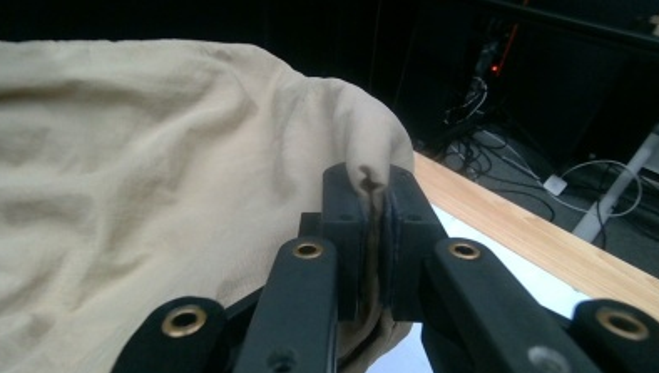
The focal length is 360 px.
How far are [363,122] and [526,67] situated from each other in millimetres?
1720

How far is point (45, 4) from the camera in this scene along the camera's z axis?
25.98 inches

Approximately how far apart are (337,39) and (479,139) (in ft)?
3.036

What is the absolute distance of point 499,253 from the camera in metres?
0.337

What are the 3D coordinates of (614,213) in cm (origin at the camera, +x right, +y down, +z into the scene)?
(109.8, 10.3, 137.0)

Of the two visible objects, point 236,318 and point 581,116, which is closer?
point 236,318

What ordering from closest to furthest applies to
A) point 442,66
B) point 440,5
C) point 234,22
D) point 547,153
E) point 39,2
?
point 39,2, point 234,22, point 440,5, point 442,66, point 547,153

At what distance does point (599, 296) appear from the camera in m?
0.320

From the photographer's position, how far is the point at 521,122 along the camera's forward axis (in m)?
1.612

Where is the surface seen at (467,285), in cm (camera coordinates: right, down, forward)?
(2.3, 1.7, 6.0)

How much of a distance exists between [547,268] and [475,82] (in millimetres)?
1474

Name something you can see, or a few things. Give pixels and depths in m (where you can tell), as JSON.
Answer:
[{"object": "shorts", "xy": [132, 201]}, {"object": "tan fabric", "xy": [370, 178], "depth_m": 0.098}]

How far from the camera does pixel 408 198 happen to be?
0.287ft

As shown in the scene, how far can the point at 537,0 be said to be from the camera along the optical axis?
1.446 m

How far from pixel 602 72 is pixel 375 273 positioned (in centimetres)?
153.5

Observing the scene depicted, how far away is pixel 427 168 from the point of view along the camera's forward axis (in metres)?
0.462

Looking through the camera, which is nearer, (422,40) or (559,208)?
(422,40)

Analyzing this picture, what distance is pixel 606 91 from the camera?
4.031 feet
